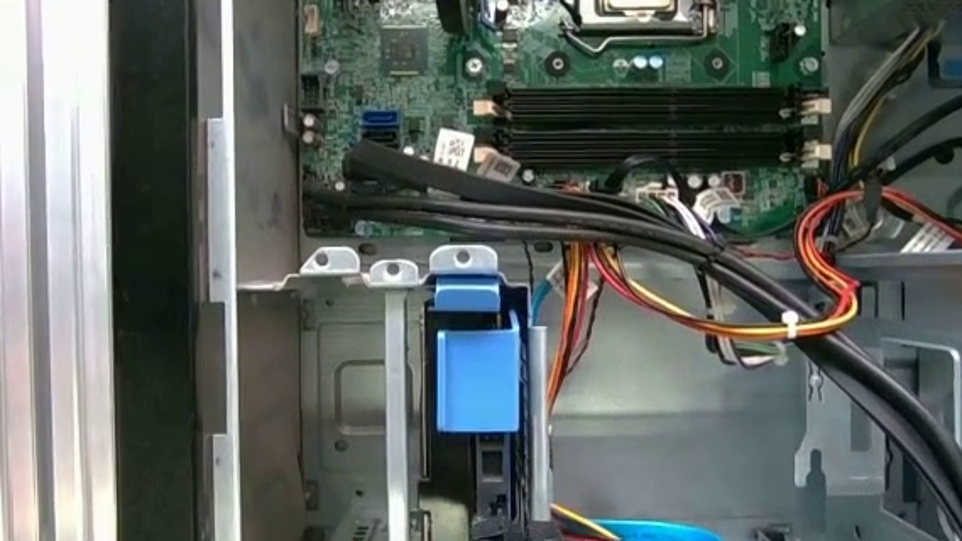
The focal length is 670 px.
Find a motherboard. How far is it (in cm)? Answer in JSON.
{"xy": [513, 24], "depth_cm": 31.2}
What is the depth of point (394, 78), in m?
0.31
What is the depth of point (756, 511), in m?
0.33
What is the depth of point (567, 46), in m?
0.31
